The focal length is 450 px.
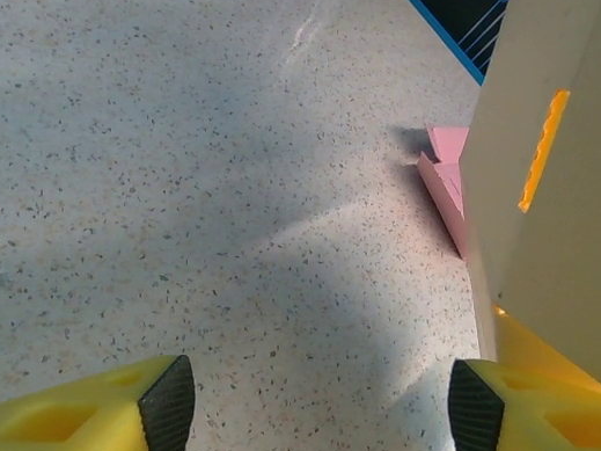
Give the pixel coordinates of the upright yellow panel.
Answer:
(594, 171)

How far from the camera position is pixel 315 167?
0.36m

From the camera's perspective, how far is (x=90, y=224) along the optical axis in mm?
244

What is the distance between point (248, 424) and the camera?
230mm

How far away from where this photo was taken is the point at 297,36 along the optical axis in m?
0.46

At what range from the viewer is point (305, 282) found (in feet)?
0.97

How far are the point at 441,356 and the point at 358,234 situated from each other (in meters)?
0.11

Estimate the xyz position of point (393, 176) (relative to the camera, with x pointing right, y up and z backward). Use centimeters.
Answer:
(8.6, 4.5, -41.4)

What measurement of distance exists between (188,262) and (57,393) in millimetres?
190

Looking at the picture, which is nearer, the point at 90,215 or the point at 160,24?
the point at 90,215

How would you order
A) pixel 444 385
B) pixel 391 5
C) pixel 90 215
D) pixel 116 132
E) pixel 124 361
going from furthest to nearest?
pixel 391 5, pixel 444 385, pixel 116 132, pixel 90 215, pixel 124 361

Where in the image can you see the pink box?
(445,175)

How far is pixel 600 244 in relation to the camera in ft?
0.25

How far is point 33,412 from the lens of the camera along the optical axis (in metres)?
0.07

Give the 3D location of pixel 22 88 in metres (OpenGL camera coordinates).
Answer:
(-0.163, 0.080, -0.265)

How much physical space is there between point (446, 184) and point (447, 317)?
5.20 inches

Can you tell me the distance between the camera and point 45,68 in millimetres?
281

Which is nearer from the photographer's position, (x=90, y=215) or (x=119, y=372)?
(x=119, y=372)

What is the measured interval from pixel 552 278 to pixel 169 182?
0.24 m
